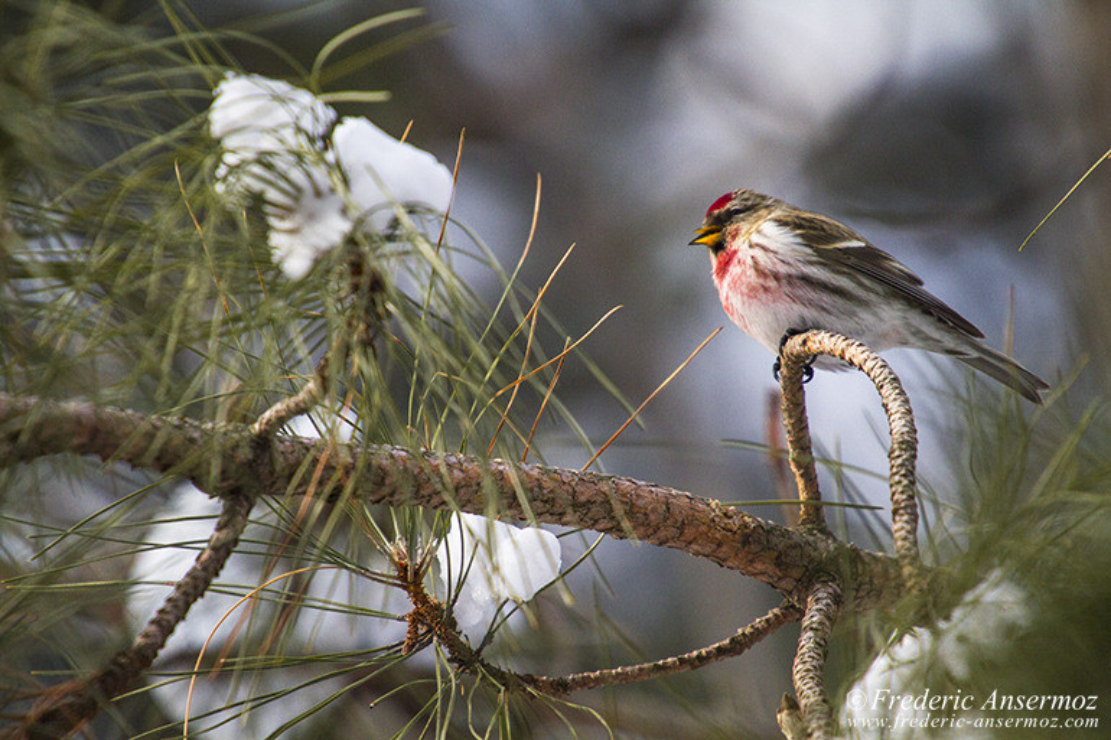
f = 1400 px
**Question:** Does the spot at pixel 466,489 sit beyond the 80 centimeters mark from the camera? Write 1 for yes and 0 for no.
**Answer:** 0

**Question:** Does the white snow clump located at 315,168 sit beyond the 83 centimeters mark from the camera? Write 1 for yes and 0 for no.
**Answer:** 0

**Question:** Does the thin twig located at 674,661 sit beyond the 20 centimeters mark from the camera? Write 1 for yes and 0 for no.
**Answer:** 1

